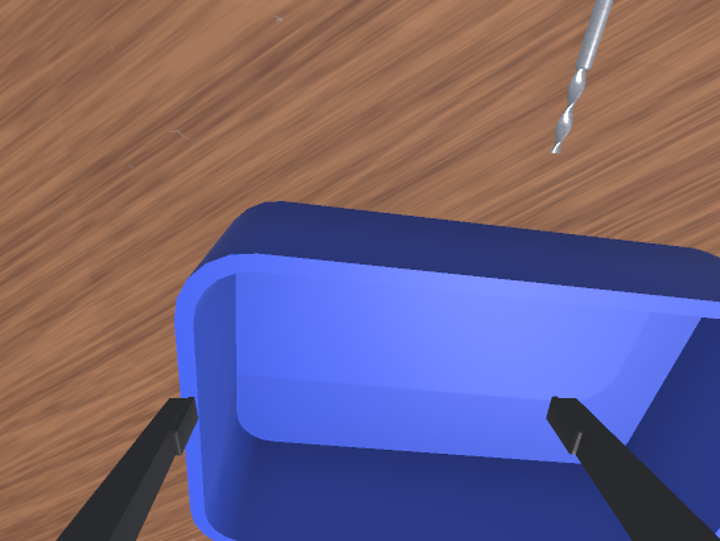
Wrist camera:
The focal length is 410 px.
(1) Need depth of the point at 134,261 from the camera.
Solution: 8.1 inches
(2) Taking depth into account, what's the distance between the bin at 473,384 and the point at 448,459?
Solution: 2.3 inches
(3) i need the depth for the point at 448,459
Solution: 10.3 inches
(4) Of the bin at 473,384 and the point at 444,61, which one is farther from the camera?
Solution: the bin at 473,384
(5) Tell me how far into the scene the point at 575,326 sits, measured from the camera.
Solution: 9.0 inches
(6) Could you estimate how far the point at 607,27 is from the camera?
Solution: 7.0 inches
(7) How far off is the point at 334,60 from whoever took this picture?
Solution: 6.9 inches
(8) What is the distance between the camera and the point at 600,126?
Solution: 7.5 inches
